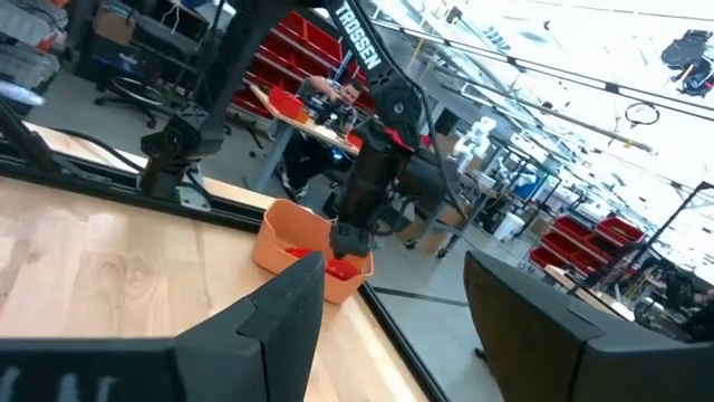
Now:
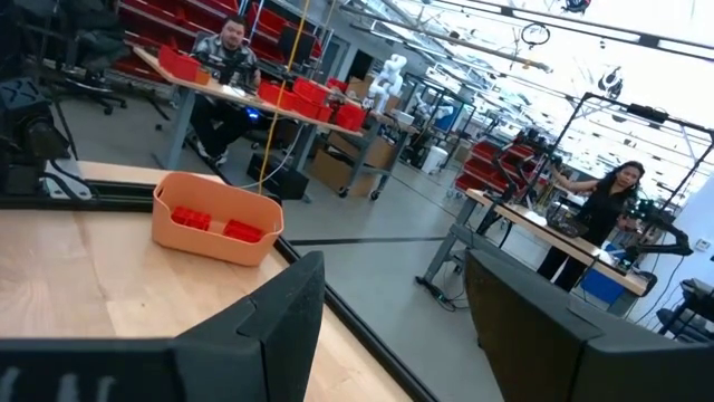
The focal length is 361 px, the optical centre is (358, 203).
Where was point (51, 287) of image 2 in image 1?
[170, 286]
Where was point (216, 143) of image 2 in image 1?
[300, 176]
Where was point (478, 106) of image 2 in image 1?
[563, 179]
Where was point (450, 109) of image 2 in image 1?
[532, 178]
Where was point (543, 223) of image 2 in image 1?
[635, 320]
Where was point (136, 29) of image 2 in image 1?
[254, 70]
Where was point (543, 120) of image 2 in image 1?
[639, 204]
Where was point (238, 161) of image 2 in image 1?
[316, 196]
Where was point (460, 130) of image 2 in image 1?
[540, 200]
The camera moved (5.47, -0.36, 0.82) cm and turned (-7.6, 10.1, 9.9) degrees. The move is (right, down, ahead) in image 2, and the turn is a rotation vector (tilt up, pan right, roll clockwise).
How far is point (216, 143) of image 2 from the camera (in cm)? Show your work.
Match in image 1: (300, 176)
Lens distortion: small
With the camera's turn undone = (300, 176) rotated by (7.6, -10.1, -9.9) degrees = (222, 142)
Shift in x = 222 - 216 = 6 px, too small to triangulate
Depth by eye ≈ 313.1 cm
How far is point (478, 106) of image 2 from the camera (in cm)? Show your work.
Match in image 1: (563, 179)
Lens distortion: small
With the camera's turn undone = (563, 179) rotated by (7.6, -10.1, -9.9) degrees = (479, 106)
Shift in x = 479 - 478 = 1 px, too small to triangulate
Depth by eye ≈ 479.4 cm
